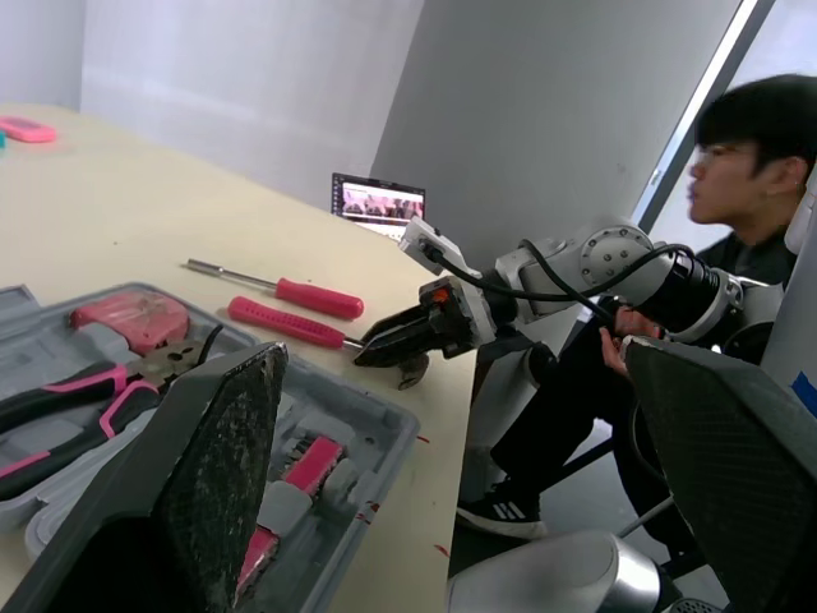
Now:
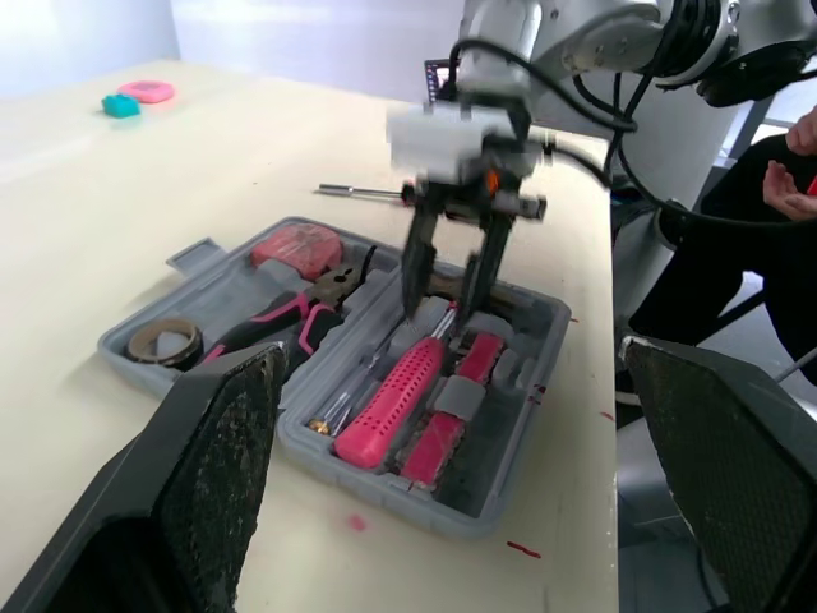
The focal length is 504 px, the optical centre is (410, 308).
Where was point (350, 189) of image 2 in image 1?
[220, 270]
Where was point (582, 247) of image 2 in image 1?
[446, 365]
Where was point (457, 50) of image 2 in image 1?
moved
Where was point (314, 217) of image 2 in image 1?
[166, 288]
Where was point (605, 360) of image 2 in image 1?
[449, 488]
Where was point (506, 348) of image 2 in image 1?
[344, 456]
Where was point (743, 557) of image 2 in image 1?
on the gripper
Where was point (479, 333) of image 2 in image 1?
[318, 437]
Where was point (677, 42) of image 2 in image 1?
moved
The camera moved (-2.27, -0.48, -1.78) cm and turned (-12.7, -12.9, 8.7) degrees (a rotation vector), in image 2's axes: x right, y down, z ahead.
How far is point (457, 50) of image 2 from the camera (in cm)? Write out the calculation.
In image 1: it moved, so can't triangulate
Estimated depth ≈ 28.6 cm
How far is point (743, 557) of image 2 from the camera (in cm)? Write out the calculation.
In image 1: it moves with the camera, so can't triangulate
Estimated depth ≈ 6.8 cm
